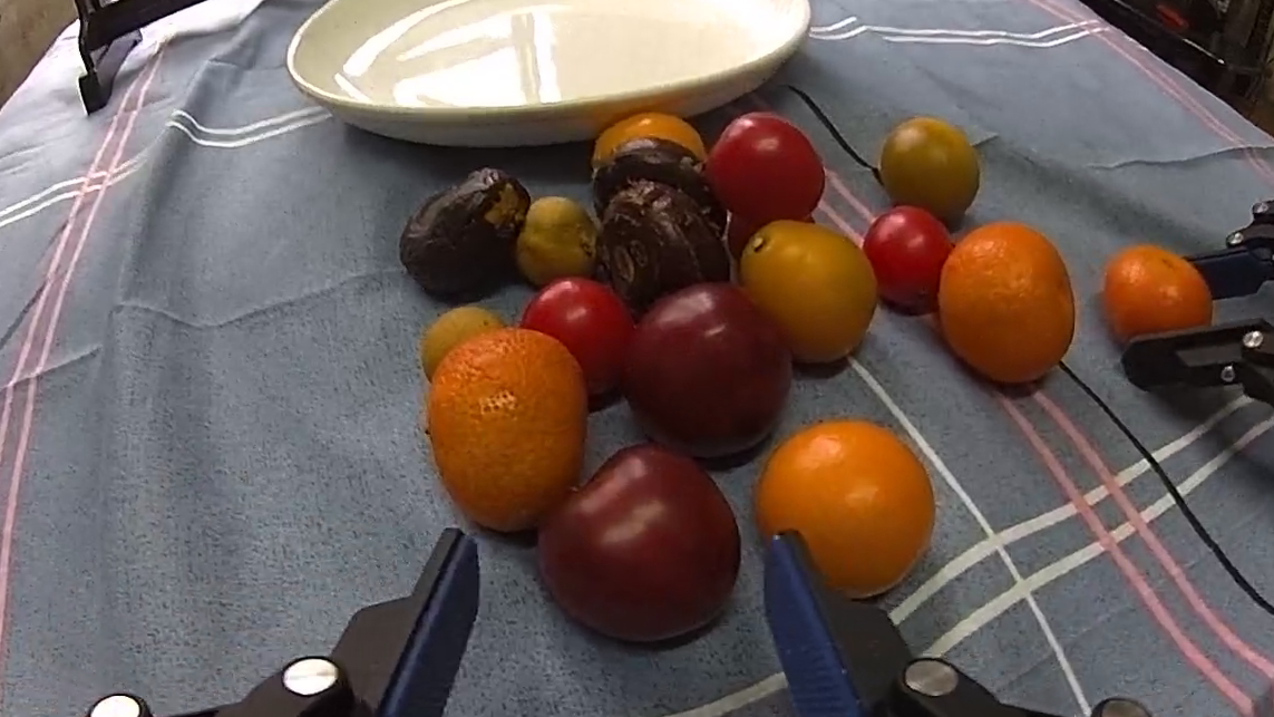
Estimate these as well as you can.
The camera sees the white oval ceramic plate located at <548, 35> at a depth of 33 cm.
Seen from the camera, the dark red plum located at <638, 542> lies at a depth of 12 cm.
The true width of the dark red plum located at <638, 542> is 4 cm.
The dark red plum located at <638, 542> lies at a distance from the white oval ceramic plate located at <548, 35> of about 30 cm.
